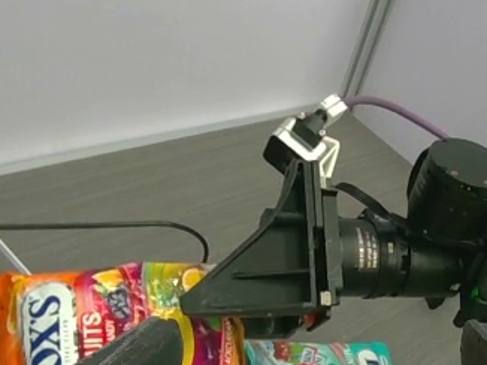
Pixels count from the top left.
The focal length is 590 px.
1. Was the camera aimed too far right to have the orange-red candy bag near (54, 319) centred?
yes
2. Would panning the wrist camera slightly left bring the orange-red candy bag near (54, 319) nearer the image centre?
yes
